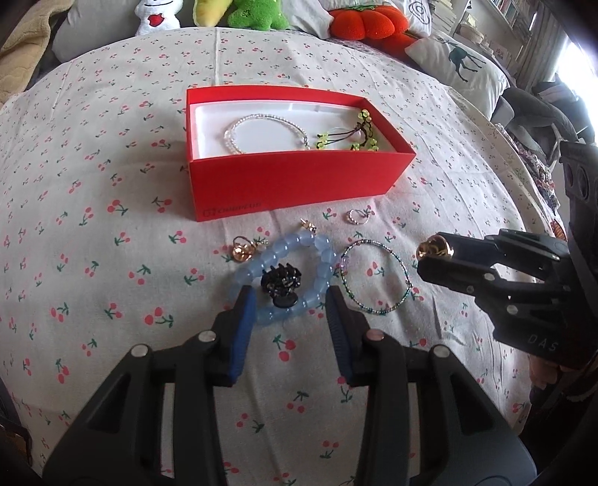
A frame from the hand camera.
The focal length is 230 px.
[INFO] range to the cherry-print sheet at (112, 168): 15 cm
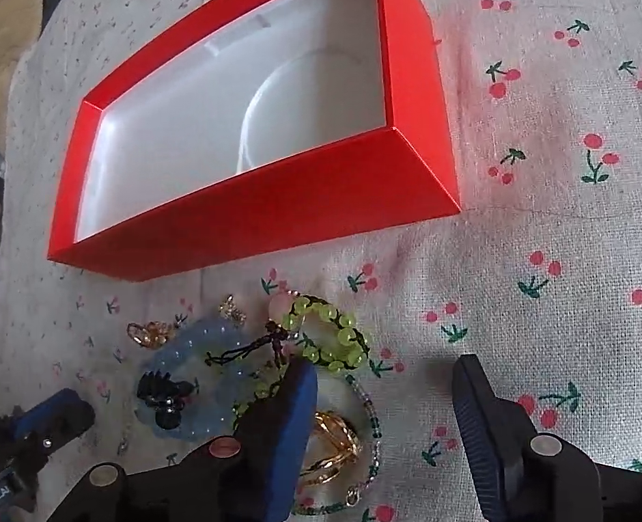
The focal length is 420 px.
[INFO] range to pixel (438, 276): 13 cm
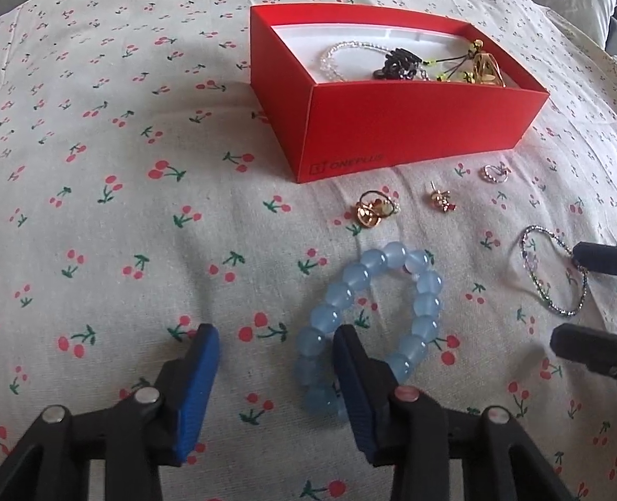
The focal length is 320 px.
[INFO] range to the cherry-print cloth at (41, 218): 12 cm
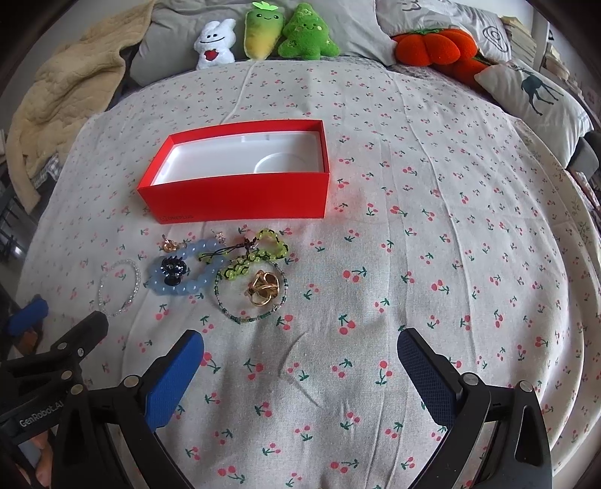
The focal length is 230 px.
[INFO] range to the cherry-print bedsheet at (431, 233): 20 cm
